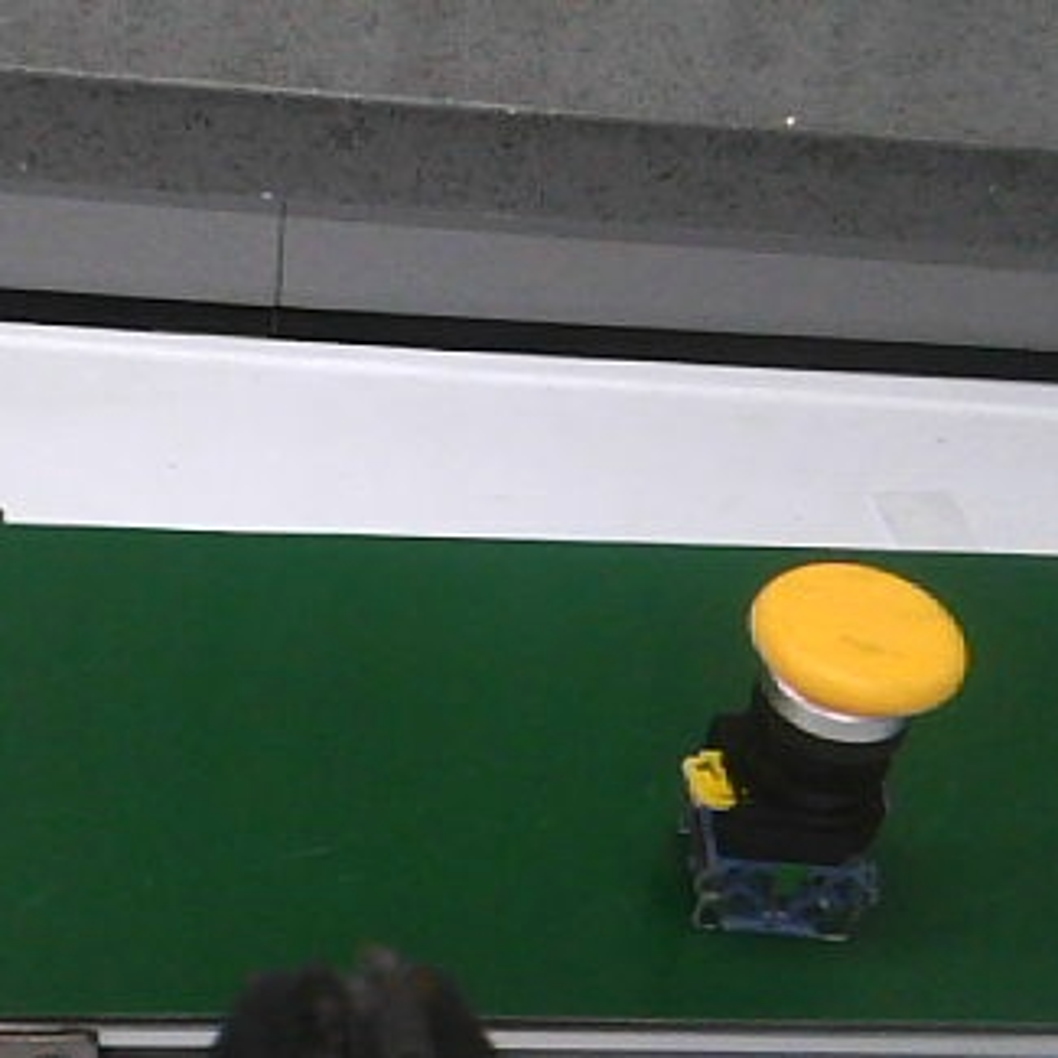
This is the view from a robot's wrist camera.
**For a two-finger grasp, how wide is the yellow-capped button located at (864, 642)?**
About 0.038 m

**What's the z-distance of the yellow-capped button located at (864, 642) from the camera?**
About 0.298 m

